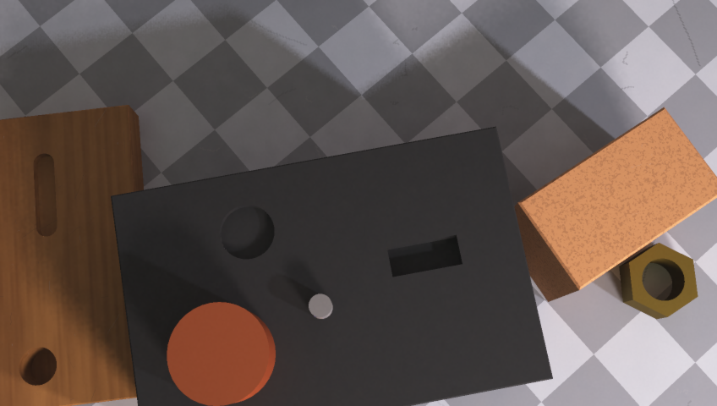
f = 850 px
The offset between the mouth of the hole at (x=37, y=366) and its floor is 13 millimetres.
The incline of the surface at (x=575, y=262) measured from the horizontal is 0°.
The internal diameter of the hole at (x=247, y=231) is 18 millimetres.
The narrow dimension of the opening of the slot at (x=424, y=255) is 10 millimetres.
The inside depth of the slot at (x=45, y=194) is 4 millimetres.
